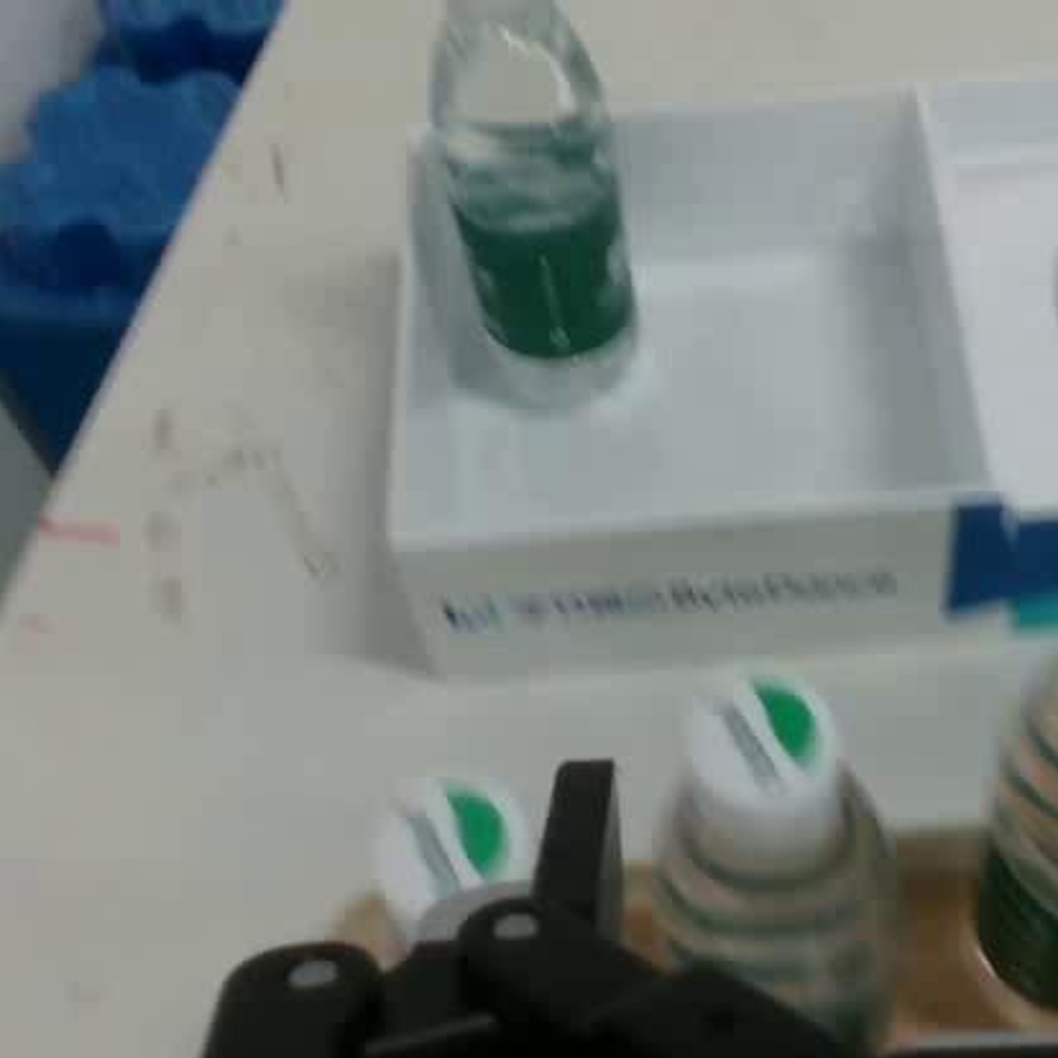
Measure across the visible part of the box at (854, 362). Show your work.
Real size ≈ 20.9 cm
Edge pixels: (832, 98), (877, 638)
Size in pixels = sqrt((877 - 832)^2 + (638 - 98)^2) = 542 px
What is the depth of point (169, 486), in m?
0.605
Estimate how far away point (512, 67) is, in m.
0.484
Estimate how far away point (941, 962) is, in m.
0.473
